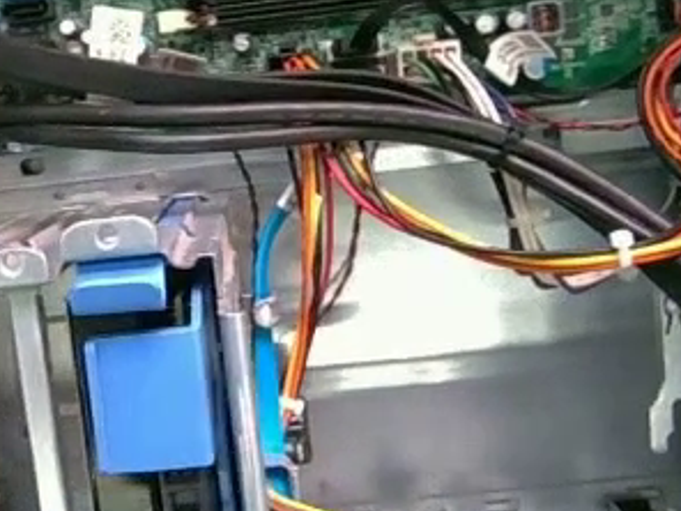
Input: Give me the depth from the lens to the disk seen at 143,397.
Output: 0.163 m
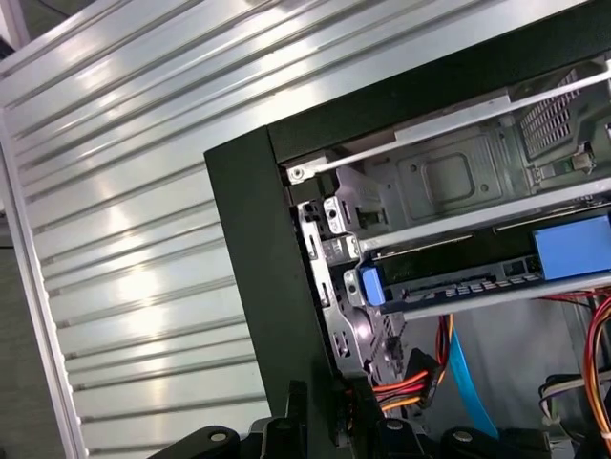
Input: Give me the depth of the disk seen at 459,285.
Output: 0.166 m
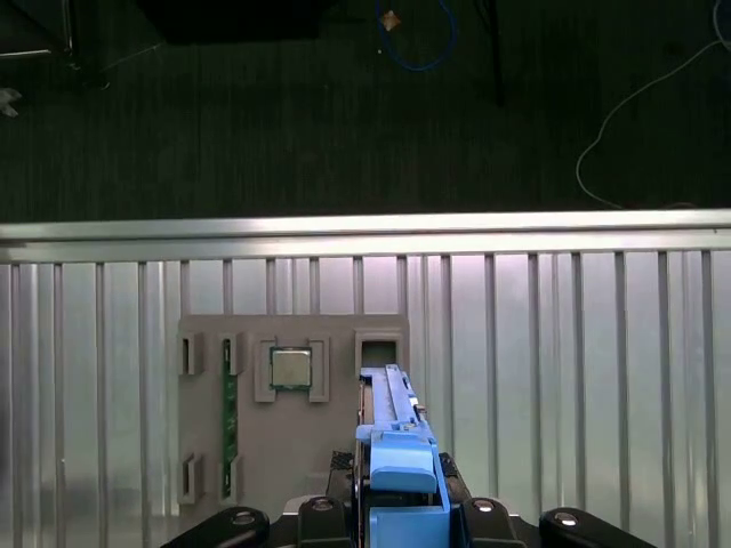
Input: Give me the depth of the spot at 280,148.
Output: 1.226 m
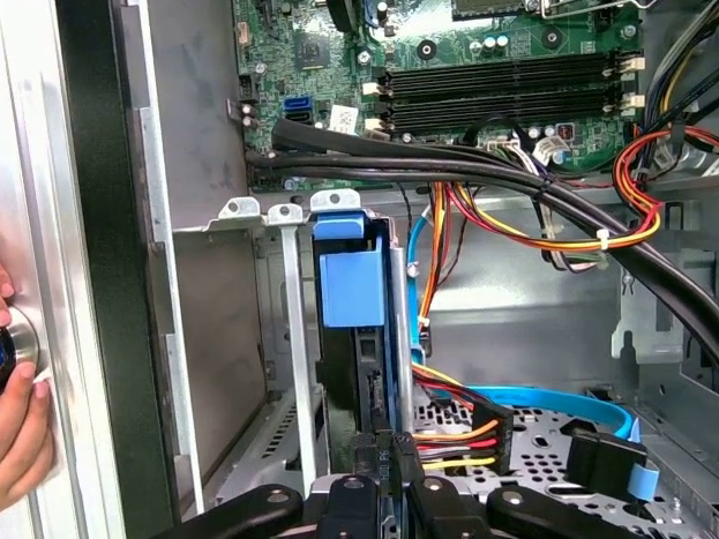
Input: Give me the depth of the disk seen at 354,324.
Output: 0.160 m
